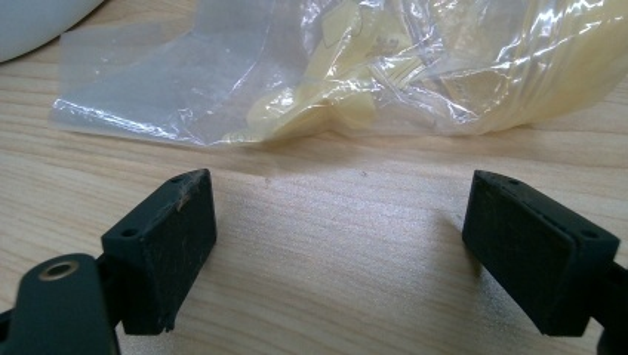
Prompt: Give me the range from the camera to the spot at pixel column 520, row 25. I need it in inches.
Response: 4.0

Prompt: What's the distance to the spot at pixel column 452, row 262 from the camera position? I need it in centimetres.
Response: 9.9

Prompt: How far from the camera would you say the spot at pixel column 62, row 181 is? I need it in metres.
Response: 0.111

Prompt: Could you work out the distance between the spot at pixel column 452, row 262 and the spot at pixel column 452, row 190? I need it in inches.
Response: 1.0

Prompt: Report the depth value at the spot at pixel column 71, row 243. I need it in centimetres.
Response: 10.2

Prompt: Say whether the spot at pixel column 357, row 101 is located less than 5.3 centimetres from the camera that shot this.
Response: no

